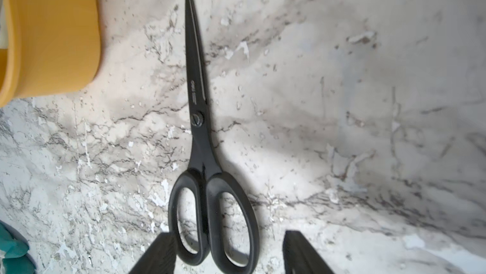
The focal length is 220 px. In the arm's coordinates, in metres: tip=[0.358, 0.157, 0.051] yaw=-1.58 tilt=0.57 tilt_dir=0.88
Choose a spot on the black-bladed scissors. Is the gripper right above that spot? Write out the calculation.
Black-bladed scissors: at (203, 177)
Spot straight below the gripper: (257, 200)
Error right in the image ≈ -0.040 m
Error up in the image ≈ 0.008 m
Image right, in the arm's axes = (cos(yaw), sin(yaw)) = (cos(-1.58), sin(-1.58)) = (-0.009, -1.000)
Image up, in the arm's axes = (-sin(yaw), cos(yaw)) = (1.000, -0.009)
Move = error right × image right + error up × image up = -0.040 × (-0.009, -1.000) + 0.008 × (1.000, -0.009) = (0.008, 0.040) m
New position = tip + move = (0.358, 0.157) + (0.008, 0.040) = (0.366, 0.197) m
Length of the move = √(0.008² + 0.040²) = 0.041 m
Lined up (within 0.02 m)? 0.041 ≥ 0.02, so no
